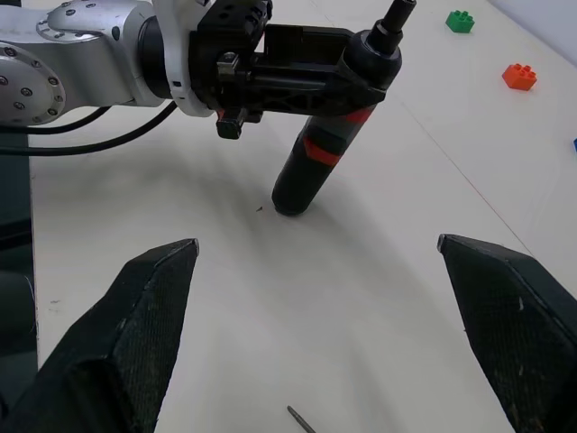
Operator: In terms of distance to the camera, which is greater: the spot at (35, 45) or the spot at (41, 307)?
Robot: the spot at (41, 307)
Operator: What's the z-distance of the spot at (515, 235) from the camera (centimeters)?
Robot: 34.2 cm
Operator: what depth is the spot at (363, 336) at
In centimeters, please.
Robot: 25.1 cm
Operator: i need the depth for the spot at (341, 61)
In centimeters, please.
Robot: 18.0 cm
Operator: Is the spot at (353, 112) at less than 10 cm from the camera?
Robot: no
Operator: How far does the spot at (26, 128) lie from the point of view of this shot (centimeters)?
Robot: 23.8 cm
